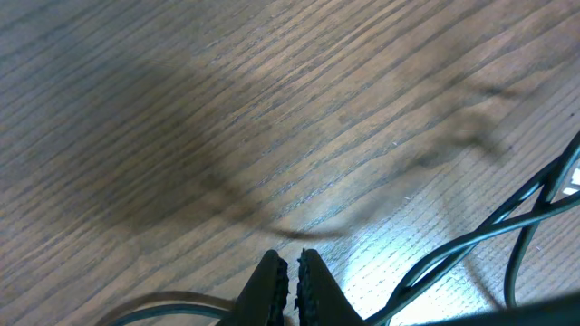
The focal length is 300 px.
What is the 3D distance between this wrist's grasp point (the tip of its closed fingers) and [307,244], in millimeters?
68

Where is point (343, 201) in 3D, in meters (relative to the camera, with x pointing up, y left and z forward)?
(-0.021, -0.028, 0.164)

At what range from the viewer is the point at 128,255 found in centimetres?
15.6

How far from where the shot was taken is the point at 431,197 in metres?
0.17

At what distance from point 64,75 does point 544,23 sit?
0.909 feet

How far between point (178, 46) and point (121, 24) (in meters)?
0.03

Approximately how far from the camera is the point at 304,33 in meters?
0.17

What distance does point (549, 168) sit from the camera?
0.560ft

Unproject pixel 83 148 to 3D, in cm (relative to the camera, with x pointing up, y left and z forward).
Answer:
(0.8, 11.2, 15.7)

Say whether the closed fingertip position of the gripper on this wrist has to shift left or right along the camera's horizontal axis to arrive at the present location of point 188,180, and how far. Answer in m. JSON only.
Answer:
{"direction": "left", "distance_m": 0.055}

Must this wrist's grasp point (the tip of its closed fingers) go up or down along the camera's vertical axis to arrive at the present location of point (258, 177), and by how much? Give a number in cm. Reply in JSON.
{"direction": "up", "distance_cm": 2.6}

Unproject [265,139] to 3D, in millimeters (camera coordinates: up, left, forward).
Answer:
(13, 15, 162)

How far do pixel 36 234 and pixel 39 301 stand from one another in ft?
0.12

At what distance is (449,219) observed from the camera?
0.17m

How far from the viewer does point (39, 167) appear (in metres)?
0.15

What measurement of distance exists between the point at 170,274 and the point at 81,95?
108 mm

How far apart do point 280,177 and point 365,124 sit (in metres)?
0.06

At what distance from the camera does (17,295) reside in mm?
152

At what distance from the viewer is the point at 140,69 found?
16.0cm

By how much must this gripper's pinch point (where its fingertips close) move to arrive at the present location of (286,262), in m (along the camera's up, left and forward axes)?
(-0.020, 0.002, 0.065)

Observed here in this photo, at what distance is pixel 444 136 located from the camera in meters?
0.17

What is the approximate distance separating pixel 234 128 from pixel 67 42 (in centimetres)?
10.2
